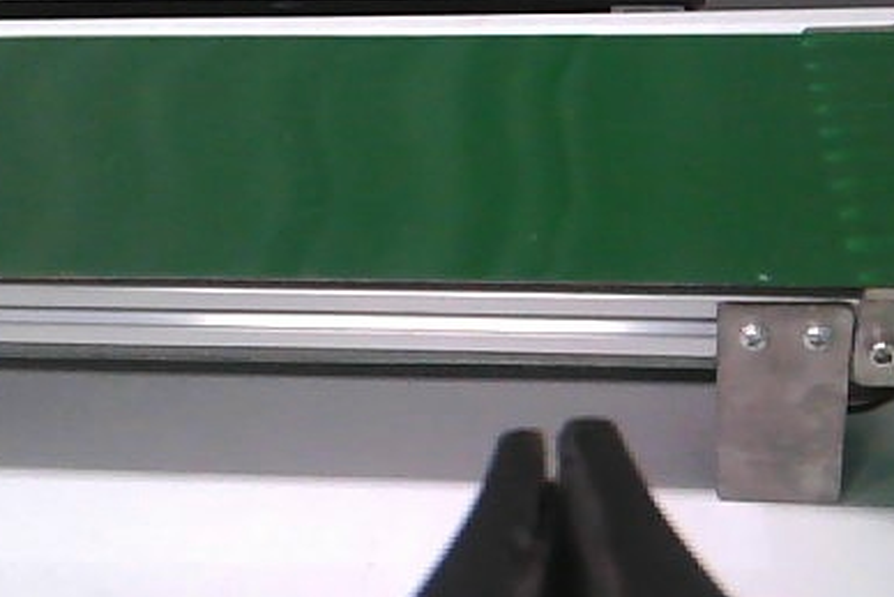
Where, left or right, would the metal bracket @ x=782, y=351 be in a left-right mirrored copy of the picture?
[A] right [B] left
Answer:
B
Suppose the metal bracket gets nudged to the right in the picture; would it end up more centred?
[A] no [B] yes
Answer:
A
